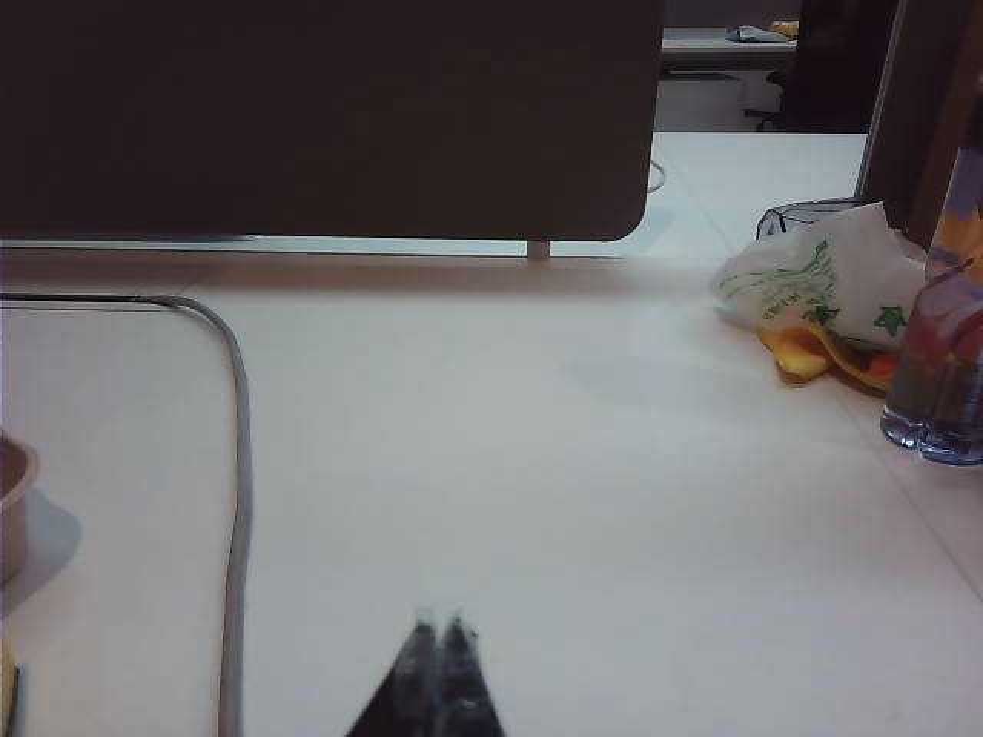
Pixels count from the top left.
Q: How close are the fingertips to the white plastic bag at (807, 286), distance-wise in cm? Digits only.
A: 43.9
Q: how far r the fingers from the sponge at (8, 688)
Report lengths in cm. Digits only.
A: 26.1
Q: Should the jaws be shifted right to match up with the bottle at (940, 340)? (yes/no)
A: yes
